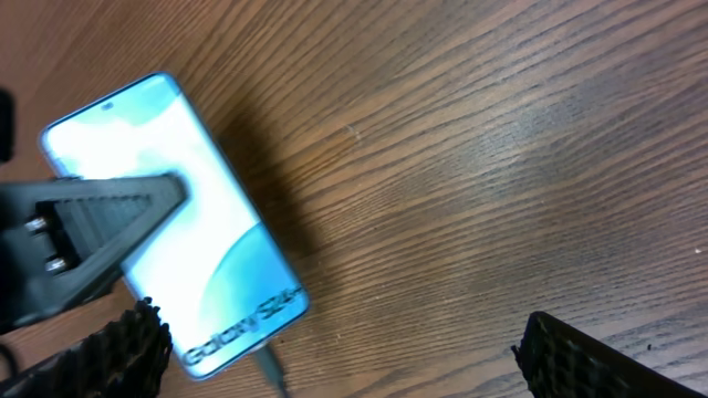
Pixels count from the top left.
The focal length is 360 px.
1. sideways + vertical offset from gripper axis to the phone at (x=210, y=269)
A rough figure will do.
Left 7 centimeters; down 4 centimeters.
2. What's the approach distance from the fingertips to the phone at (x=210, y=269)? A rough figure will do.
Approximately 8 centimeters.
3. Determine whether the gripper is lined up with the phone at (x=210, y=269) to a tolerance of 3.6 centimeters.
No.
